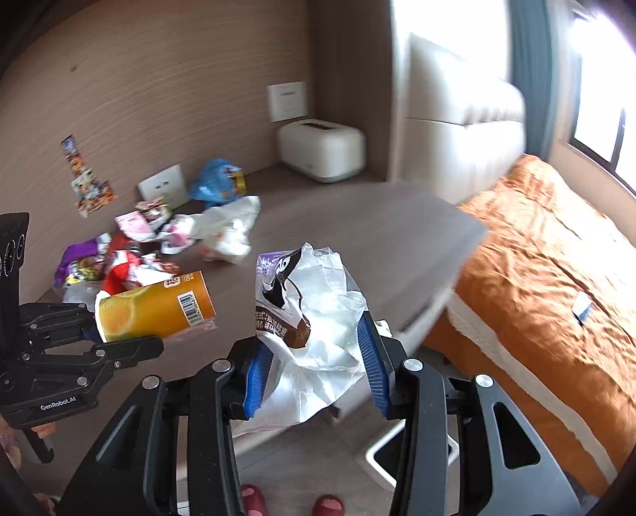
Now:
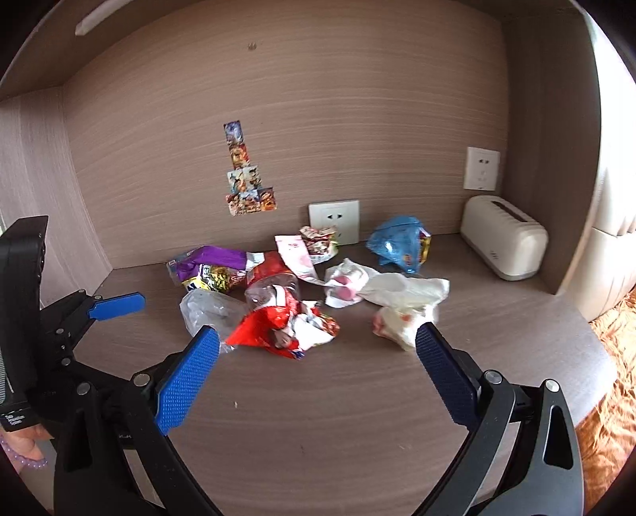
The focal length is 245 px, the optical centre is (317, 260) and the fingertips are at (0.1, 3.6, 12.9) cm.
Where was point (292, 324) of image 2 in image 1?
[133, 272]
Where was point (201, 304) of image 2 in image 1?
[78, 295]
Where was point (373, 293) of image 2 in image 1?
[200, 231]
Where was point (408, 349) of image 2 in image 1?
[232, 260]
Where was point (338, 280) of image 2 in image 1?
[167, 231]
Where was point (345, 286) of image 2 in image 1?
[173, 233]
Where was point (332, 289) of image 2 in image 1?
[168, 241]
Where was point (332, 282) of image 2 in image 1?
[163, 233]
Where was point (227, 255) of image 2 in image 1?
[84, 246]
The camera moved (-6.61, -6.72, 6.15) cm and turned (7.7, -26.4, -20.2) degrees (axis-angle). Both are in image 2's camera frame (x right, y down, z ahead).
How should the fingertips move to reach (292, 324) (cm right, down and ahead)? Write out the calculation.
In image 1: (133, 272)
Lens distortion: too large to triangulate
Depth: about 23.3 cm
Right of the camera = (x - centre x) * depth / focal length = (292 - 317) * 23.3 / 245 = -2.4 cm
Down from the camera = (y - centre y) * depth / focal length = (324 - 260) * 23.3 / 245 = 6.1 cm
From the fingertips = (right, down, depth) - fingertips = (-2.4, 6.1, 23.3) - (0.1, 3.6, 12.9) = (-2.5, 2.5, 10.4) cm
If I closed now, would that point be between the fingertips? no
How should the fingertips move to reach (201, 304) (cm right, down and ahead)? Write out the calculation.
In image 1: (78, 295)
Lens distortion: too large to triangulate
Depth: about 27.4 cm
Right of the camera: about -14.3 cm
Down from the camera: about 5.4 cm
From the fingertips = (right, down, depth) - fingertips = (-14.3, 5.4, 27.4) - (0.1, 3.6, 12.9) = (-14.4, 1.8, 14.5) cm
If I closed now, would that point be between the fingertips? no
